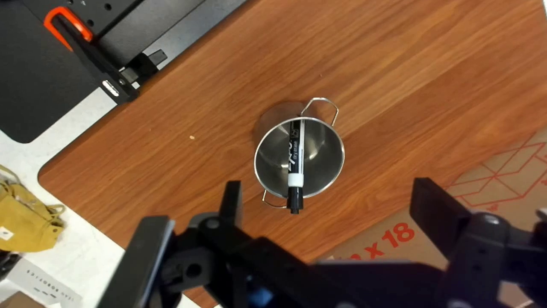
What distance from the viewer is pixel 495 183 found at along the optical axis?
403 millimetres

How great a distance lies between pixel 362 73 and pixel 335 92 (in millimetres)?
36

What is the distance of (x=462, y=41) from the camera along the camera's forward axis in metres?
0.36

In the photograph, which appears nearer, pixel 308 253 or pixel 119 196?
pixel 119 196

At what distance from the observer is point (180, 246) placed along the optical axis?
0.357 ft

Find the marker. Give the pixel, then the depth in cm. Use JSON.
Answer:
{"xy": [295, 162], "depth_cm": 33.9}

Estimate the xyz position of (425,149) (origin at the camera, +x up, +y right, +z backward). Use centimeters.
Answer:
(0.8, 20.0, -41.4)

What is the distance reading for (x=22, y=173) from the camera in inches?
43.88

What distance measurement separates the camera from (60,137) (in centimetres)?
107.4

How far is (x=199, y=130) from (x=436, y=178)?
1.067 ft

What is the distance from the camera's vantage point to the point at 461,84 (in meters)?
0.38

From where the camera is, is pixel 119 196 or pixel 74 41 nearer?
pixel 74 41

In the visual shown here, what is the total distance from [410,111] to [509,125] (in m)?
0.14

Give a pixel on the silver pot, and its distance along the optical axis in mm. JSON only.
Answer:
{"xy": [273, 179], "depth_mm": 362}

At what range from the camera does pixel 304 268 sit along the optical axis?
0.08m

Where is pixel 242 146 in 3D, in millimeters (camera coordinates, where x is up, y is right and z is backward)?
(10, -40, -388)

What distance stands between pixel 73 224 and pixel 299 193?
47.92 inches

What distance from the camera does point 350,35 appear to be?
342 millimetres

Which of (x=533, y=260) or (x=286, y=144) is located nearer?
(x=533, y=260)
